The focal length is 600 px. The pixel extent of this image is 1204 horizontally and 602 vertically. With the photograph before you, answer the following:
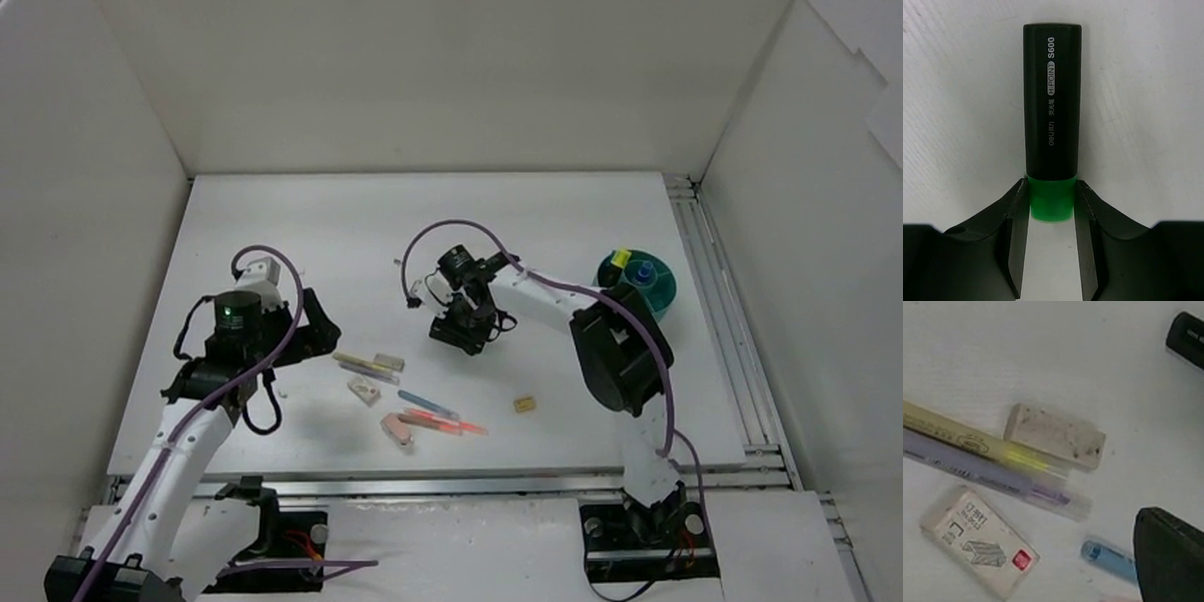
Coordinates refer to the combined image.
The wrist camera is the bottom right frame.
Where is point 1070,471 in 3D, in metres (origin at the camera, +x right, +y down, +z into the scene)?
(0.009, 0.011, 0.329)

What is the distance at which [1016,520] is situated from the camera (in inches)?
12.35

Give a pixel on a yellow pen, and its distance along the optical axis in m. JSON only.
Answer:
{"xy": [933, 422], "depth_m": 0.283}

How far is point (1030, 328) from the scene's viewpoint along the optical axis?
317 millimetres

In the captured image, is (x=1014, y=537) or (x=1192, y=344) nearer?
(x=1014, y=537)

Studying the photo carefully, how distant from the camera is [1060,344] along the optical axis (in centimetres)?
32.7

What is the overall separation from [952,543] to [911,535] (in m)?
0.022

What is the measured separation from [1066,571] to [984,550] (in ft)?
0.193

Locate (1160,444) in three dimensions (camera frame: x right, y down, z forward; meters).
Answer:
(0.061, -0.004, 0.359)

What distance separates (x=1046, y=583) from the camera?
32.2 centimetres

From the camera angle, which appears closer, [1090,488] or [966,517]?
[966,517]

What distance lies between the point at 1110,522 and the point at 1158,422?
66 mm

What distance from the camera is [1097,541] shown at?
1.108 ft

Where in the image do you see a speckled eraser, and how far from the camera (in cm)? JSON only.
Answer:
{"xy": [1055, 437], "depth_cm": 31.3}

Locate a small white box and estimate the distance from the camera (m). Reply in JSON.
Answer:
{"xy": [979, 541], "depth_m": 0.288}

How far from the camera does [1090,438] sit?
324mm

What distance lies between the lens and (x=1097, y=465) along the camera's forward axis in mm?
325

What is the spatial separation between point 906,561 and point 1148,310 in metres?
0.198

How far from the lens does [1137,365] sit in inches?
13.82

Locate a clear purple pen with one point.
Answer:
[979, 467]

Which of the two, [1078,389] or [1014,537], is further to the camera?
[1078,389]
